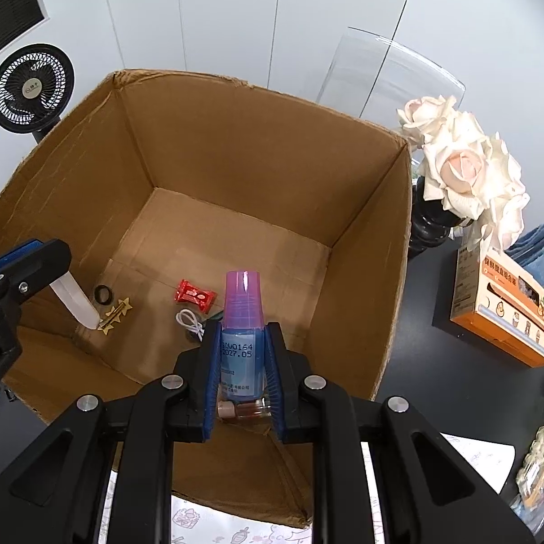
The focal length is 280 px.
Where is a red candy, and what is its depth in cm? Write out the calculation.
Position in the image: (195, 295)
Edges: (176, 289), (212, 304)
Span in pixels = sqrt((212 - 176)**2 + (304 - 289)**2) = 39 px
Real span ~ 4.8 cm
Distance from the camera = focal length * real span / span in pixels = 280 * 4.8 / 39 = 34.5 cm
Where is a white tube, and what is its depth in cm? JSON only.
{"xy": [77, 305], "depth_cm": 13.8}
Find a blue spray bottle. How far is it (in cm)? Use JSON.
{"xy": [240, 347], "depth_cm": 11.0}
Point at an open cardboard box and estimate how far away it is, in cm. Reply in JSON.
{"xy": [238, 144], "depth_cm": 26.4}
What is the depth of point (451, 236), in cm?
40.0
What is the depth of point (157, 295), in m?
0.34
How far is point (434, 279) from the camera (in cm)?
37.0
